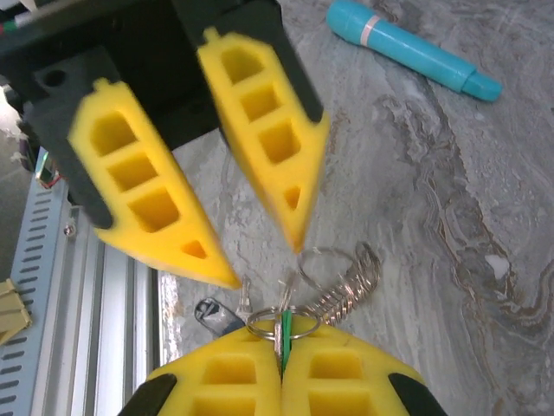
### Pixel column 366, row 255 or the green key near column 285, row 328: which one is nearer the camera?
green key near column 285, row 328

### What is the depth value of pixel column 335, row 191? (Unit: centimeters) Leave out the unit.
33.9

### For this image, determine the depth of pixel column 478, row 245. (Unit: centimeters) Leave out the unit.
29.9

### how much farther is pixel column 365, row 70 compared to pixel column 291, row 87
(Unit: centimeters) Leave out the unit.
33.1

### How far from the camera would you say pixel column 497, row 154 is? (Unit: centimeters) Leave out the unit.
34.8

